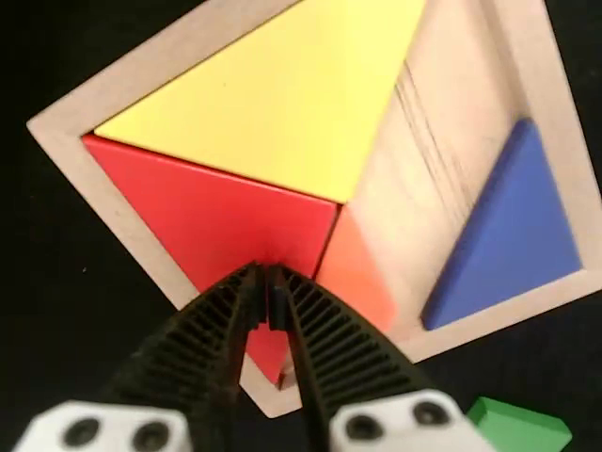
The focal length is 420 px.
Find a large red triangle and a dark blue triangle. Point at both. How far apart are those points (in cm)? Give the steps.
Large red triangle: at (206, 212), depth: about 11.4 cm
Dark blue triangle: at (512, 232), depth: about 11.8 cm
Difference across the image: about 8.4 cm
Depth difference = 11.8 - 11.4 = 0.4 cm
Total distance = sqrt(difference across the image^2 + depth difference^2) = sqrt(8.4^2 + 0.4^2) = 8.4 cm
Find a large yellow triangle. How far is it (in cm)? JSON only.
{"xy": [281, 104], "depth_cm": 10.1}
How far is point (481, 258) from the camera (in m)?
0.121
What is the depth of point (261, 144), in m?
0.106
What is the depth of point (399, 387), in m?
0.085
